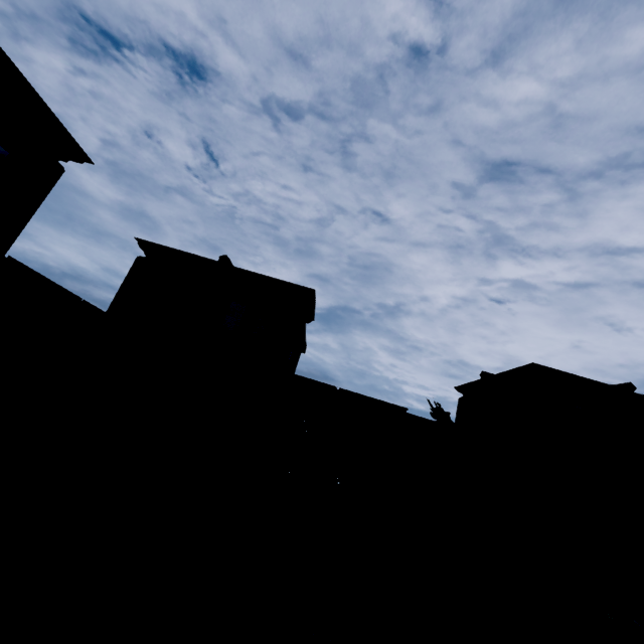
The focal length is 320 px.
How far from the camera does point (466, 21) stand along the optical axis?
257ft

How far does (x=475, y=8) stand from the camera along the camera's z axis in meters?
77.1

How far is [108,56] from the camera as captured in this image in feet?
251

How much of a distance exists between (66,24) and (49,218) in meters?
43.3

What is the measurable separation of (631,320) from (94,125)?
139m

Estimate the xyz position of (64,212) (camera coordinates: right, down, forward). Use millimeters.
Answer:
(-63625, -27019, 79688)

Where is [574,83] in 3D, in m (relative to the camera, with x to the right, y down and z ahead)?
(60.03, -56.92, 76.69)

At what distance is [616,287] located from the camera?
7869 cm

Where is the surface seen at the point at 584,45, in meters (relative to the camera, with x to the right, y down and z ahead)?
(60.39, -63.64, 74.19)

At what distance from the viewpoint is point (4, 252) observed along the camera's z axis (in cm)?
1200

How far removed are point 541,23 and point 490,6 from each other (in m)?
12.5

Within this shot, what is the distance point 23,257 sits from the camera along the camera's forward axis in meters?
76.7

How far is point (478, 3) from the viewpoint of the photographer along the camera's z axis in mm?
76688

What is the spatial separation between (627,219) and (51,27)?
140 meters

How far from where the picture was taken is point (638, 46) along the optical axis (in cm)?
7112

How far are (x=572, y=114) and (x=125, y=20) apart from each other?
10881cm

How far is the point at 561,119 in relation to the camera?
79188 millimetres

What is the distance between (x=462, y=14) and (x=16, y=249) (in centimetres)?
12056
